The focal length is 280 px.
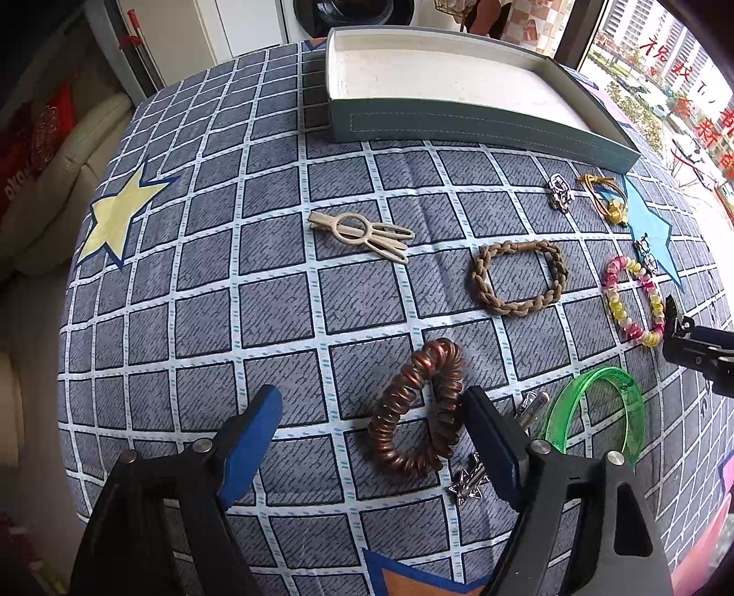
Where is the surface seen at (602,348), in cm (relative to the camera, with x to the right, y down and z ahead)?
(13.7, 2.1, 12.5)

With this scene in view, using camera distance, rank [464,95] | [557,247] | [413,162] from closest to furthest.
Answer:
[557,247]
[413,162]
[464,95]

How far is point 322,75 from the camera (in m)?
0.206

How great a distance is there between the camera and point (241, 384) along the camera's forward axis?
0.123 m

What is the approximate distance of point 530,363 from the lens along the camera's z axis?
0.409 ft

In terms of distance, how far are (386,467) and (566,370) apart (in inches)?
4.13

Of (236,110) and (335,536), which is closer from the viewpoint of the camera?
(335,536)

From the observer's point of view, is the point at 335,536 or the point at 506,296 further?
the point at 506,296

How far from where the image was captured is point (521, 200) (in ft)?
0.506

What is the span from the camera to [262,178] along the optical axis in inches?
6.30

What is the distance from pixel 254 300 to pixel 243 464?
0.085 meters

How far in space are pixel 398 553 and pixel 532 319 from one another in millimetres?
136

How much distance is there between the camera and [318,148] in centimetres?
16.7

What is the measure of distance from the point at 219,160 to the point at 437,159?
16.0 cm

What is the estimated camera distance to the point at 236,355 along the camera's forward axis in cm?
12.7

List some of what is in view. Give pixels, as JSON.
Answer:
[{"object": "coppery-brown spiral coil hair tie", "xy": [420, 408]}]

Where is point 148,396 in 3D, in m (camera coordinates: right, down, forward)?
(-0.126, 0.047, 0.119)

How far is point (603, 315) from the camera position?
0.432 feet
